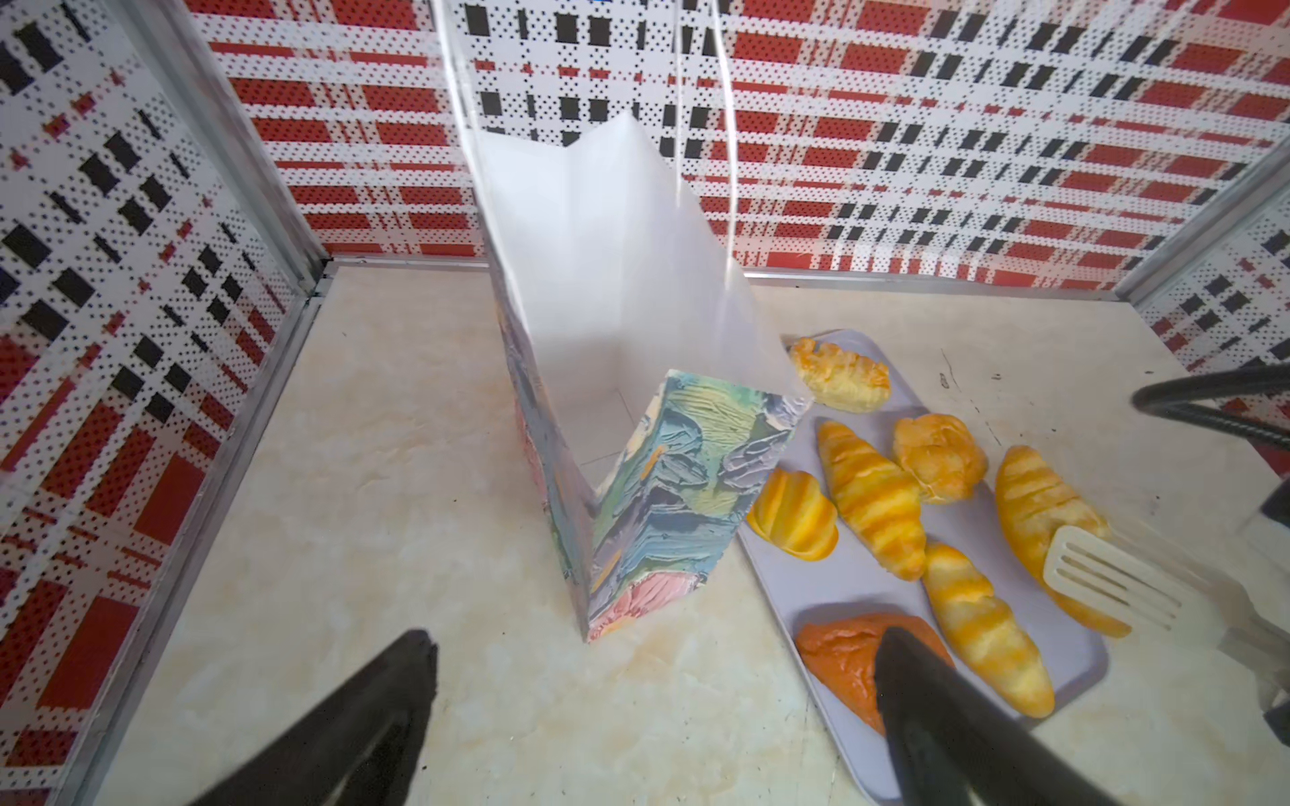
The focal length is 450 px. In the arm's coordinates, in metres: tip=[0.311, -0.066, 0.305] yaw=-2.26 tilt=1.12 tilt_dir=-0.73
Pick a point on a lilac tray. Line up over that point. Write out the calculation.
Lilac tray: pixel (830, 590)
Spot straight below the gripper: (614, 738)
Gap right in the image ≈ 0.186 m
Gap up in the image ≈ 0.100 m
Image right, in the arm's axes = (cos(yaw), sin(yaw)) = (cos(-2.26), sin(-2.26)) = (-0.636, -0.772)
Image up, in the arm's axes = (-sin(yaw), cos(yaw)) = (0.772, -0.636)
Move = gap right × image right + gap up × image up = 0.186 × (-0.636, -0.772) + 0.100 × (0.772, -0.636) = (-0.041, -0.207) m
Target = tip + move = (0.311, -0.066) + (-0.041, -0.207) = (0.270, -0.273) m
Length of the move = √((-0.041)² + (-0.207)²) = 0.211 m
Lined up already (within 0.02 m)? 0.211 ≥ 0.02, so no
